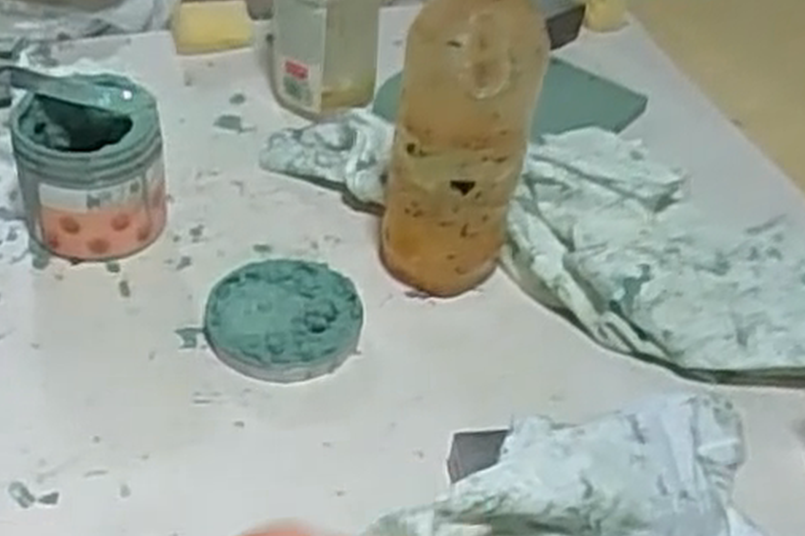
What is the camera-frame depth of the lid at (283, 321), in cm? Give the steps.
Edges: (202, 321), (363, 321)
Actual span parallel to the image plane ≈ 8.8 cm
Span in pixels = 363 - 202 = 161 px
Focal length ≈ 1090 px
Depth = focal length × actual span / span in pixels = 1090 × 8.8 / 161 = 59.6 cm
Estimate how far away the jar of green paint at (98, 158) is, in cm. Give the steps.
Edges: (87, 76), (87, 263)
Actual span parallel to the image plane ≈ 10.7 cm
Span in pixels = 263 - 76 = 187 px
Depth = focal length × actual span / span in pixels = 1090 × 10.7 / 187 = 62.4 cm
